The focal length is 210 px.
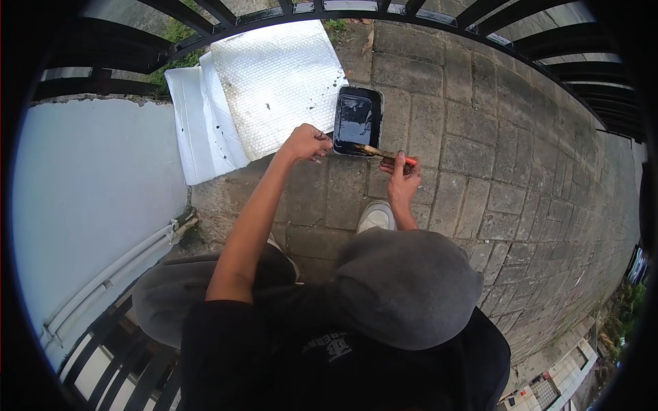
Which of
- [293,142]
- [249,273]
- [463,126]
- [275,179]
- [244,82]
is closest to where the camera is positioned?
[249,273]

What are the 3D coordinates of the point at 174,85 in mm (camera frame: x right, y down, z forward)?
(-456, -359, 389)

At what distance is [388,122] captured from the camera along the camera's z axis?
51.9 cm

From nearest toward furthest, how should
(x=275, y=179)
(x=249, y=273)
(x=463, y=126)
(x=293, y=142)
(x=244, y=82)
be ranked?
(x=249, y=273), (x=275, y=179), (x=293, y=142), (x=244, y=82), (x=463, y=126)

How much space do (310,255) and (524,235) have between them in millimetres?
865

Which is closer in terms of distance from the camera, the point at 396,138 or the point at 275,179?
the point at 275,179

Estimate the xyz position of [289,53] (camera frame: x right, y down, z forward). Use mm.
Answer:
(-122, -419, 440)

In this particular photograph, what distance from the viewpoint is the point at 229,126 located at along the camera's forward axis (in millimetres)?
474

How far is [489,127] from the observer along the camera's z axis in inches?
19.19

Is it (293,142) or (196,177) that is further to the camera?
(196,177)

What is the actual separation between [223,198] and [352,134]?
0.436 m

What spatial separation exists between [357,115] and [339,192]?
0.213 meters

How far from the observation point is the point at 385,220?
0.552m

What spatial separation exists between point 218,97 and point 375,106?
42.8 cm

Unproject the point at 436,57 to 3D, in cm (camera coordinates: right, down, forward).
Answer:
(29.6, -44.2, 43.6)

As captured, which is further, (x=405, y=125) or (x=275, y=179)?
(x=405, y=125)

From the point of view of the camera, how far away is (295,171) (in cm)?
57.6

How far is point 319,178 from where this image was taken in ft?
1.886

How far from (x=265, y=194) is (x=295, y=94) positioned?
318 mm

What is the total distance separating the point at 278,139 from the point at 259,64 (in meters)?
0.229

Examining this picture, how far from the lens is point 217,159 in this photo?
0.549 meters

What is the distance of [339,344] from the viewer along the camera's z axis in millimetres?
217

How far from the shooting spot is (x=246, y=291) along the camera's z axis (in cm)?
26.2
